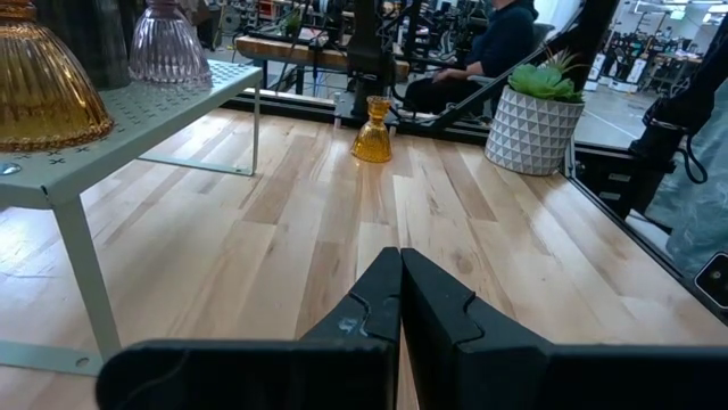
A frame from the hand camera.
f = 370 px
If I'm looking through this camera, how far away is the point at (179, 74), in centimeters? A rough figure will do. The camera is 31 cm from the point at (179, 74).
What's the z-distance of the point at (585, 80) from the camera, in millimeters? It's 685 mm away.
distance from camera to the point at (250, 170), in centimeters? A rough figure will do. Around 52 cm.
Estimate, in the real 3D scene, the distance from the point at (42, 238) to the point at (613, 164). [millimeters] It's about 997 mm.
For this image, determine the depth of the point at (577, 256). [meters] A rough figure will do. 0.45 m, roughly.
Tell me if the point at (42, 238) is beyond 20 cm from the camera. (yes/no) Yes.
